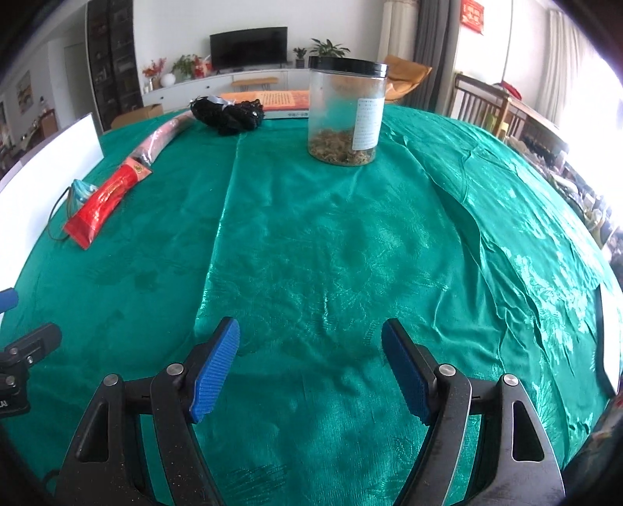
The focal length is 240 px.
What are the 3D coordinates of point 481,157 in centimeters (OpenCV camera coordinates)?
(31.1, -18.1, 32.2)

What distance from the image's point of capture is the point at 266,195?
20.3 cm

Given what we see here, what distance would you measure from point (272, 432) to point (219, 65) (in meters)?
3.082

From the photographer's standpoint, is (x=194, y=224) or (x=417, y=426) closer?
(x=417, y=426)

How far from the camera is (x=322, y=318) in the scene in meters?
0.130

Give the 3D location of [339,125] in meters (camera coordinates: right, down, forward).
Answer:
(0.031, -0.131, 0.212)

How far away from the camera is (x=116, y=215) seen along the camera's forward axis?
188 mm

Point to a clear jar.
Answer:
(345,113)

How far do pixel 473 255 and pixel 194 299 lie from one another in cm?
20.6

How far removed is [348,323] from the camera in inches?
5.03

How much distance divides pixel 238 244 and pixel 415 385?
5.50 inches

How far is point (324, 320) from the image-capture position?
129mm

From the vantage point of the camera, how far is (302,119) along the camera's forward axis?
349 millimetres

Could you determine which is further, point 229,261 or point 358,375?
point 229,261

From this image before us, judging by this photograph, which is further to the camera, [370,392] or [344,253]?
[344,253]

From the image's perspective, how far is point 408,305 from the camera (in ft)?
0.443

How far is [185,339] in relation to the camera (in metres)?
0.116

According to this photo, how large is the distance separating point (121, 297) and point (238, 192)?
0.133 m

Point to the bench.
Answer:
(609, 338)
